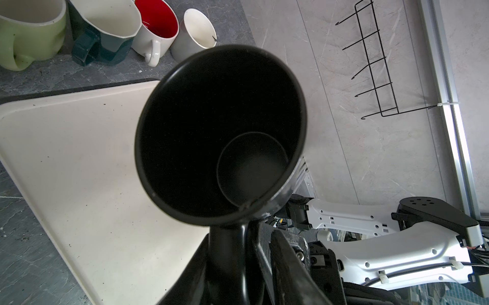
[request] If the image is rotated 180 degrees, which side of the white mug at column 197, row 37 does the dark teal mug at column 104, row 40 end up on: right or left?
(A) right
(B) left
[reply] (A) right
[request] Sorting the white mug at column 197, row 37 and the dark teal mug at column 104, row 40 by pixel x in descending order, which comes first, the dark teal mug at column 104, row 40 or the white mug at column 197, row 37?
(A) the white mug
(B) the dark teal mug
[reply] (A) the white mug
